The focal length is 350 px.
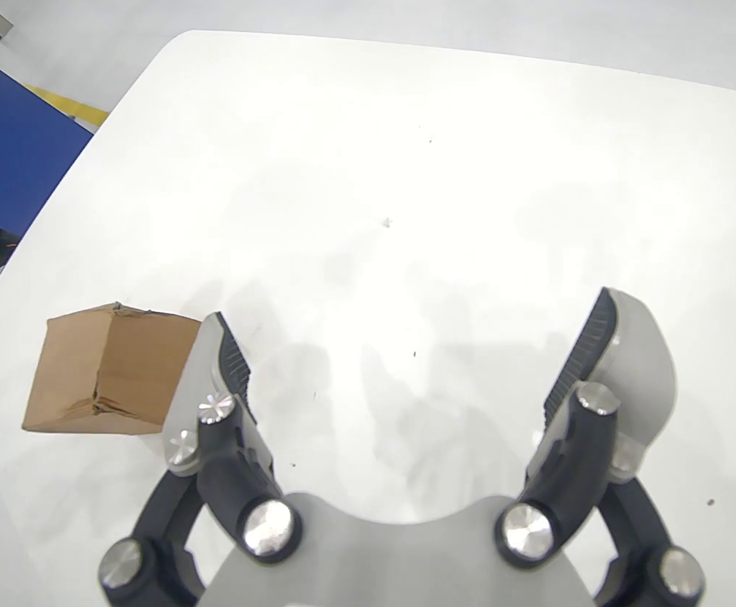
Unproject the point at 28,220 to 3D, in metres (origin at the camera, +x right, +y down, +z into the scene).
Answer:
(-1.073, -0.262, 1.100)

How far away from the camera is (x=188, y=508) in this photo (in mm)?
80

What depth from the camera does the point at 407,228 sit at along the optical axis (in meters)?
0.266

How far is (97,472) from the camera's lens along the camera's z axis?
1.007ft

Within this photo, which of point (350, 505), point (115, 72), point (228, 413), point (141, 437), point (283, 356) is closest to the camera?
point (228, 413)

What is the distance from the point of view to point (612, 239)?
207 millimetres

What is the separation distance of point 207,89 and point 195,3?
2511mm

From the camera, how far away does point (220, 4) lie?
1.987m

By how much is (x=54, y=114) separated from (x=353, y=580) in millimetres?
1557

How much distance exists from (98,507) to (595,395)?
38.3 cm

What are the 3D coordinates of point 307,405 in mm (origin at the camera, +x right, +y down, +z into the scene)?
(-40, 71, 252)

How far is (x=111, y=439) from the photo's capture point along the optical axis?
0.313m

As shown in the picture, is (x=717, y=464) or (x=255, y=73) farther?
(x=255, y=73)

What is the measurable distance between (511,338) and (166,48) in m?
0.661

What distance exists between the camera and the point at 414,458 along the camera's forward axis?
21.5 centimetres

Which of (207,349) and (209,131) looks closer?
(207,349)

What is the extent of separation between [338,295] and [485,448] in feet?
0.477

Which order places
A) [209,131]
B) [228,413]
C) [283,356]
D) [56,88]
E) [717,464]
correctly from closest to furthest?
[228,413] < [717,464] < [283,356] < [209,131] < [56,88]

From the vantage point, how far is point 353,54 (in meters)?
0.355

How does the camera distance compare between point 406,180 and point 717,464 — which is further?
point 406,180

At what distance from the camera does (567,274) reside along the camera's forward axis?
21.2 cm

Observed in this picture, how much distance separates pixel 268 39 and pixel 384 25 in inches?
50.30

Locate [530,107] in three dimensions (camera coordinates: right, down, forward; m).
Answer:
(0.128, -0.153, 0.258)
